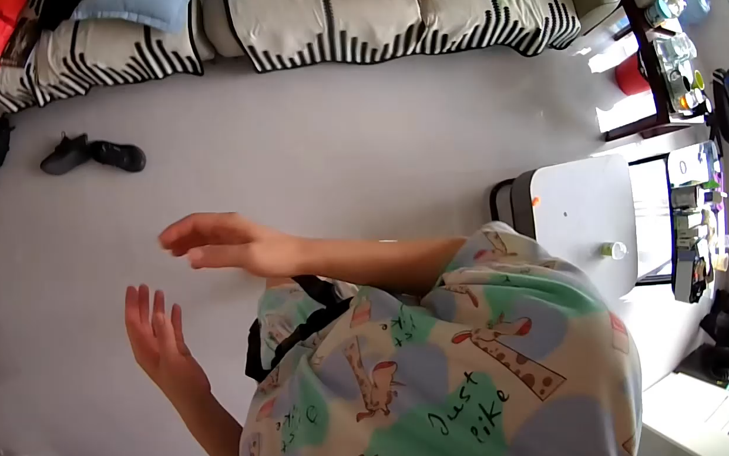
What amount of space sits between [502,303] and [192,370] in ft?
1.07

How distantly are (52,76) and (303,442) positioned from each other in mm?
1561

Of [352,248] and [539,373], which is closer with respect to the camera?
[539,373]

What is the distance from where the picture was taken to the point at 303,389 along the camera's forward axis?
0.29 m

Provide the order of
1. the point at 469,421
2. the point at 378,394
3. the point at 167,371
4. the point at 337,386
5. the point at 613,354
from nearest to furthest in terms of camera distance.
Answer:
the point at 613,354, the point at 469,421, the point at 378,394, the point at 337,386, the point at 167,371

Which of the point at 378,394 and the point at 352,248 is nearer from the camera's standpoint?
the point at 378,394

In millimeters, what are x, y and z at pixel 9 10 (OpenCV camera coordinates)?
(-1521, -925, 765)

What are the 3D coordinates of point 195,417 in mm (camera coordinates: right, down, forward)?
(-182, 230, 349)

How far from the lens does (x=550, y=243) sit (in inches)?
49.13

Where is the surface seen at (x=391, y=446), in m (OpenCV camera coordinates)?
(0.024, 0.140, 0.202)

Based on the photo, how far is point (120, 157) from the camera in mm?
1266

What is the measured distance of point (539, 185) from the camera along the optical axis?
1.16 m

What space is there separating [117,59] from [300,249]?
1.25 metres

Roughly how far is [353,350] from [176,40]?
47.92 inches

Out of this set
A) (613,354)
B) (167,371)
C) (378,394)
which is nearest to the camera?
(613,354)

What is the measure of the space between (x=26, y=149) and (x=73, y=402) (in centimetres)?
157.4

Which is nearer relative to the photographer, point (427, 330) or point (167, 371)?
point (427, 330)

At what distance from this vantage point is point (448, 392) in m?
0.21

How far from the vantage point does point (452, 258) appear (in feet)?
1.34

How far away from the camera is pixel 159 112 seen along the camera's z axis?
4.381 ft

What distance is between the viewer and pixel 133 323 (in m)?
0.35

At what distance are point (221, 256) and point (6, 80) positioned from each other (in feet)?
5.25

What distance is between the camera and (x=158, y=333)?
13.40 inches
